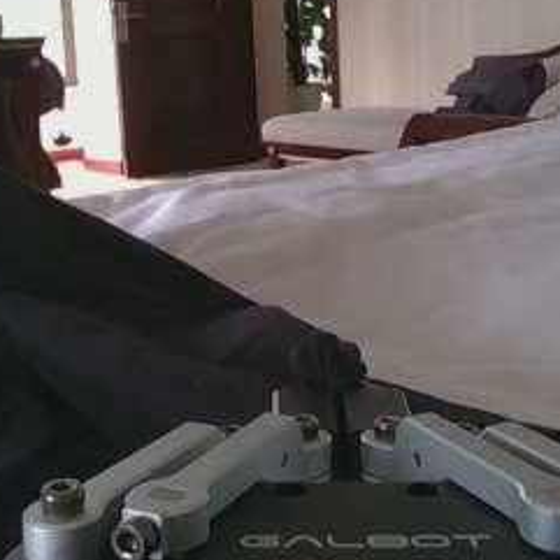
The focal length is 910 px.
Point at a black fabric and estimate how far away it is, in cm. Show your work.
Pixel: (498, 84)
Edge pixels: (449, 85), (544, 85)
Size in the image = 544 - 449 = 95 px
Physical size ≈ 38.4 cm
Depth = focal length * physical size / size in the image = 910 * 38.4 / 95 = 367.8 cm
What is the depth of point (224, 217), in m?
0.708
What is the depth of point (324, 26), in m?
5.480
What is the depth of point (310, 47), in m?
5.594
